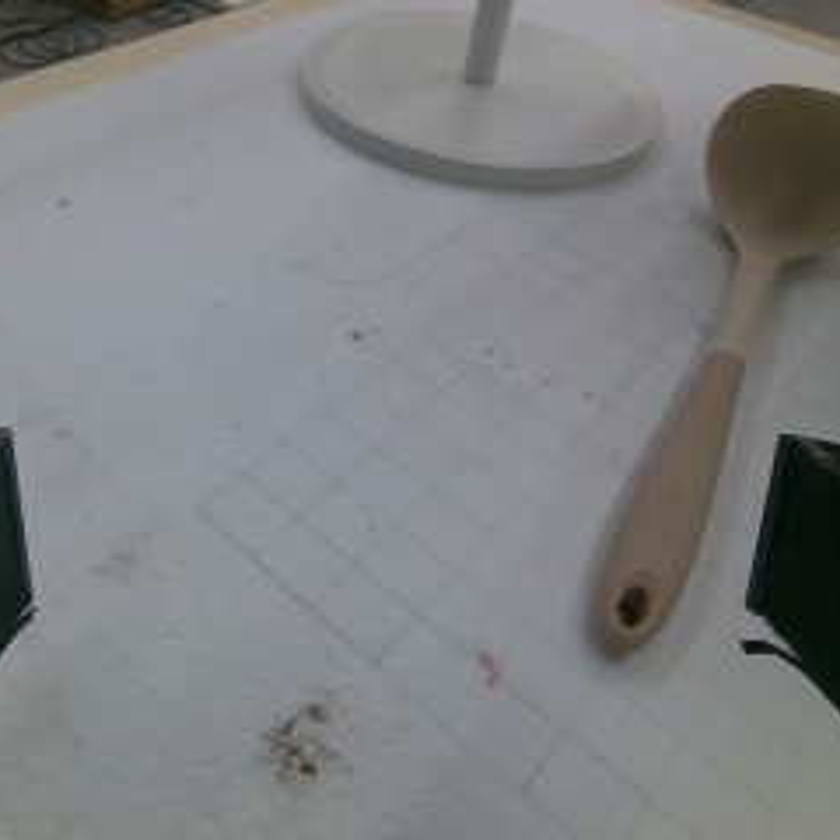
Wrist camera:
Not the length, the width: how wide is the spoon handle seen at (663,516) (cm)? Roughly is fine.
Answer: 2
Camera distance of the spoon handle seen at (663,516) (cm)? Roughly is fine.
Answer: 23
